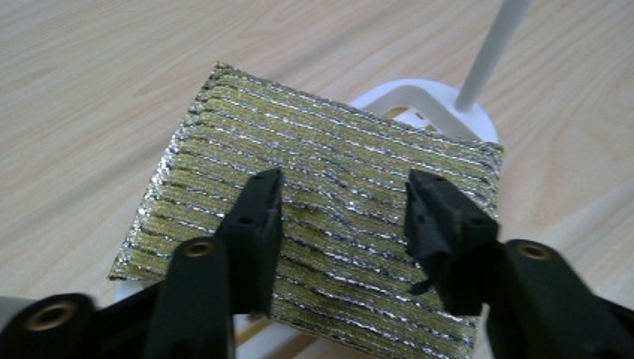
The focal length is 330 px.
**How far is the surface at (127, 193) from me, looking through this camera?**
16.2 cm

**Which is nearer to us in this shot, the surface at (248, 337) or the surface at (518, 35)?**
the surface at (248, 337)

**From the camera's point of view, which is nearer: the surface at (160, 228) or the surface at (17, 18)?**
the surface at (160, 228)

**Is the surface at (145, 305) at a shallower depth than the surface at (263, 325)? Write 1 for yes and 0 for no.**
1

